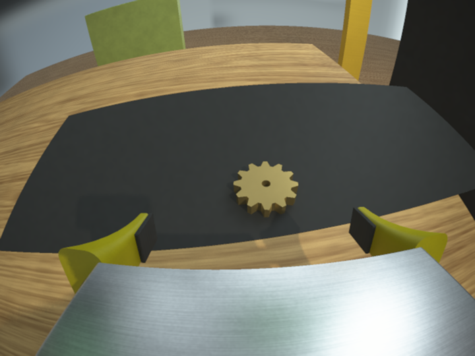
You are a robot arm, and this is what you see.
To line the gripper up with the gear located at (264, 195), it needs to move 0.5 inches right.
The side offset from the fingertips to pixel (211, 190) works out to 1.2 inches left.
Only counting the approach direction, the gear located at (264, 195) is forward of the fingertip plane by 2.5 inches.
